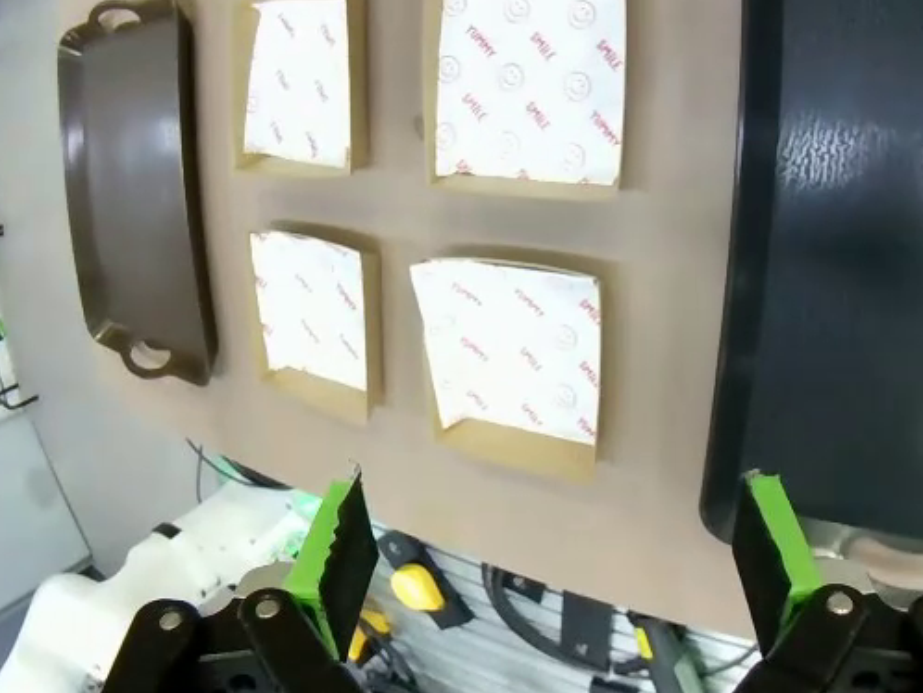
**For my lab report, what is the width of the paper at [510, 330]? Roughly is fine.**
12 cm

